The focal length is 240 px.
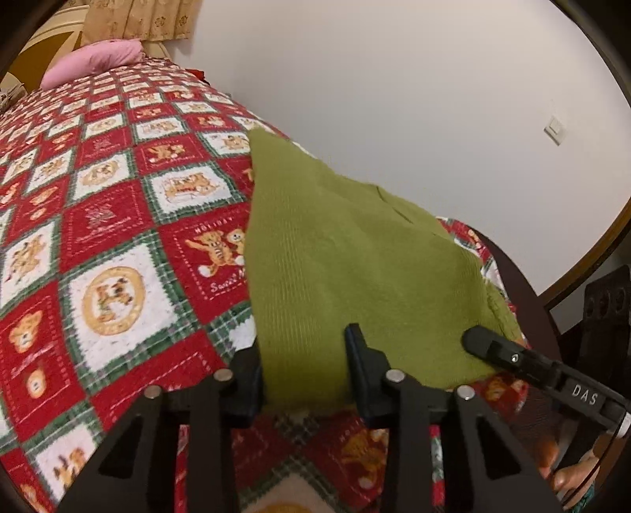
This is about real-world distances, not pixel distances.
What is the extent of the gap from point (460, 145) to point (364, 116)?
498 mm

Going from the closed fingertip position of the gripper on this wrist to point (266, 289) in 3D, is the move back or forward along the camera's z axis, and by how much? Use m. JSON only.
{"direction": "back", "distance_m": 0.019}

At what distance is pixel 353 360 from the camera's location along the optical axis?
91 millimetres

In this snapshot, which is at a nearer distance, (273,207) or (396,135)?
(273,207)

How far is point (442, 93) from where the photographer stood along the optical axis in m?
0.703

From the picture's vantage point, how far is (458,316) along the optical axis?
0.135m

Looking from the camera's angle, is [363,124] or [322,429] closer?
[322,429]

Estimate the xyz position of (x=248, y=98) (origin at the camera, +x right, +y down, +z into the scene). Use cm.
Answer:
(-46.1, -130.0, 146.5)

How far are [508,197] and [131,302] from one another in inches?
45.71

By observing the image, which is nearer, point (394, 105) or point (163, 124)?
point (163, 124)

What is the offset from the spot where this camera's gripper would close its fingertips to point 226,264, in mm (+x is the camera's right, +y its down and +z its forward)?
(-58, -38, 34)

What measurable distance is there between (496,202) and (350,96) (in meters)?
0.872

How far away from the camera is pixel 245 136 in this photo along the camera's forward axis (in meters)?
0.326

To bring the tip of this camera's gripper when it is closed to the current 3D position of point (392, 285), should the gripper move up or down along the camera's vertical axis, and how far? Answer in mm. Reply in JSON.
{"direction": "up", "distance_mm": 25}

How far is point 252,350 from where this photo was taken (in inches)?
3.66

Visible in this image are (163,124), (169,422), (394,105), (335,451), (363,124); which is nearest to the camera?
(169,422)

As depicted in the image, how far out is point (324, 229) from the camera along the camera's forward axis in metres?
0.141

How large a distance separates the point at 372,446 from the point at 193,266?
17.1 cm

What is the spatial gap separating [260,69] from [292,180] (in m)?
1.748

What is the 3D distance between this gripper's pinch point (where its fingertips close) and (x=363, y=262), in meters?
0.051

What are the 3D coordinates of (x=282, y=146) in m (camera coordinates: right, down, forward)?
(-0.027, -0.130, 0.232)

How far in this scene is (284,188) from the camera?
165mm

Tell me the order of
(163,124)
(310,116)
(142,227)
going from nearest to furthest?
1. (142,227)
2. (163,124)
3. (310,116)

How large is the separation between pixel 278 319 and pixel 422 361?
87mm

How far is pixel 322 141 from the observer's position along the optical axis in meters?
1.279

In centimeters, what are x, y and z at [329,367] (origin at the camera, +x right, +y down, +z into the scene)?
(0.8, 4.0, 9.3)

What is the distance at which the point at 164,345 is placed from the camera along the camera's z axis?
0.115 meters
